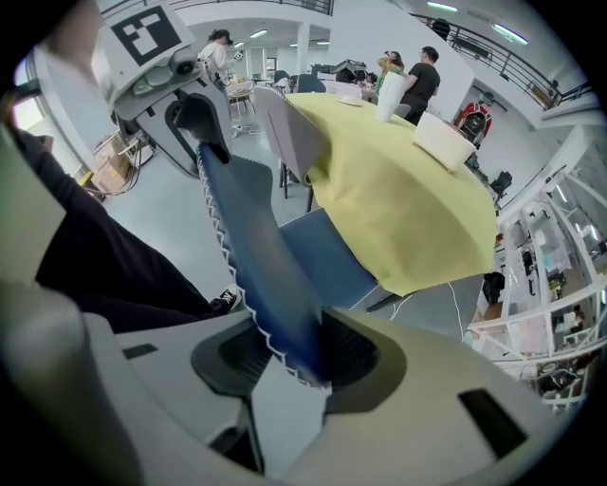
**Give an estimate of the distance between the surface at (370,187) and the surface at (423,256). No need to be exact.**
Roughly 268 mm in a straight line.

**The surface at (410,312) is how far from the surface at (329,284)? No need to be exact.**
860 mm

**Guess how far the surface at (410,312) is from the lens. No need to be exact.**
Depth: 809 mm.

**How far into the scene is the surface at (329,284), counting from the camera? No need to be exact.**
About 451 mm from the camera.

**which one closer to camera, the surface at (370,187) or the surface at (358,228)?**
It looks like the surface at (370,187) is nearer.

